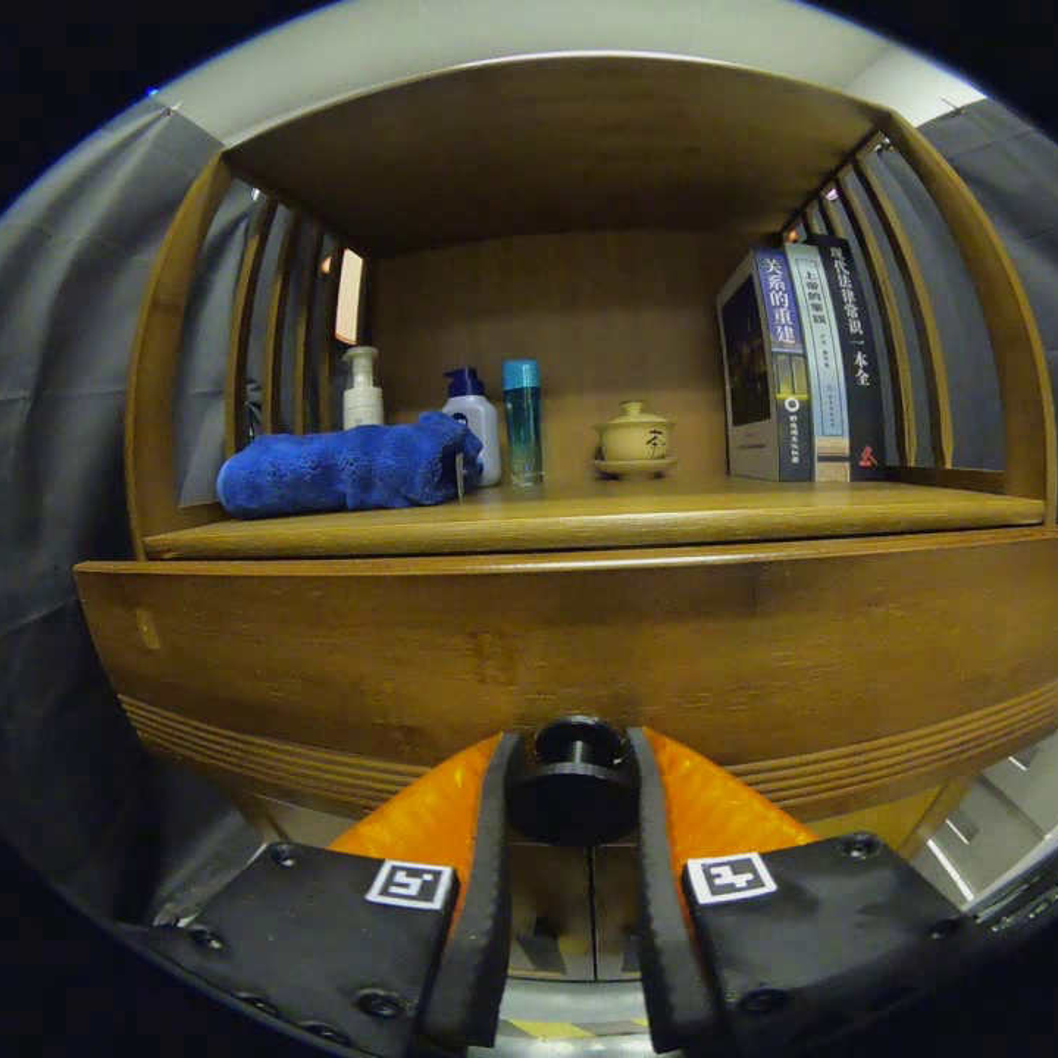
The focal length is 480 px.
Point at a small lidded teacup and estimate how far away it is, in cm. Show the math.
Position in the image: (634, 437)
Edges: (598, 440), (670, 440)
Size in the image = 670 - 598 = 72 px
Actual size ≈ 7.2 cm
Distance from the camera = focal length × actual size / size in the image = 480 × 7.2 / 72 = 48.0 cm
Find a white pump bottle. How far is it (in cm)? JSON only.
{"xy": [365, 388], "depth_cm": 46.9}
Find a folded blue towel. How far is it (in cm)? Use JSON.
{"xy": [347, 468], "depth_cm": 27.5}
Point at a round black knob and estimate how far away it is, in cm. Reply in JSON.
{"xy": [575, 779], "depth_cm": 11.0}
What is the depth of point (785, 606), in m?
0.145
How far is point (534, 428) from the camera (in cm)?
48.0
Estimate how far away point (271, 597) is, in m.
0.162
